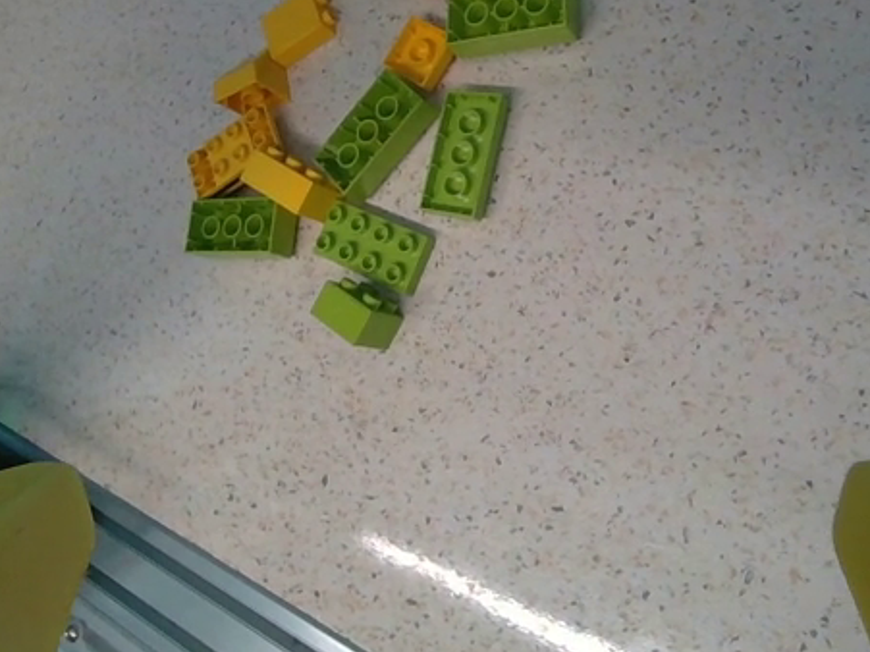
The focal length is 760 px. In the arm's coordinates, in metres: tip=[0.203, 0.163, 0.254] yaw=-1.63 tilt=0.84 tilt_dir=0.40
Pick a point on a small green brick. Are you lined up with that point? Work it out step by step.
Small green brick: pixel (392, 116)
Spot straight below the gripper: (726, 450)
Offset right in the picture ≈ -0.144 m
Offset up in the picture ≈ 0.165 m
Picture right, in the arm's axes = (cos(yaw), sin(yaw)) = (cos(-1.63), sin(-1.63)) = (-0.059, -0.998)
Picture up, in the arm's axes = (-sin(yaw), cos(yaw)) = (0.998, -0.059)
Move = offset right · picture right + offset up · picture up = -0.144 · (-0.059, -0.998) + 0.165 · (0.998, -0.059) = (0.173, 0.134) m
Target = tip + move = (0.203, 0.163) + (0.173, 0.134) = (0.376, 0.297) m
Length of the move = √(0.173² + 0.134²) = 0.219 m
Lined up (within 0.02 m)? 0.219 ≥ 0.02, so no
